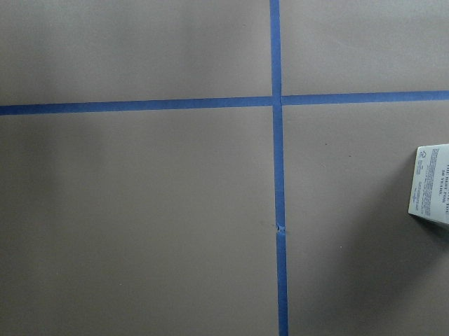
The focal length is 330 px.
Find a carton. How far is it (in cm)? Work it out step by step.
Pixel: (431, 186)
Edges: (428, 145), (428, 220)
Apparent size = 220 - 145 = 75 px
Physical size ≈ 7.2 cm
Distance = focal length · physical size / apparent size = 330 · 7.2 / 75 = 31.7 cm
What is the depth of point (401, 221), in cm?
33.6
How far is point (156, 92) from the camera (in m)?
0.334
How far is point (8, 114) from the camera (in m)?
0.335
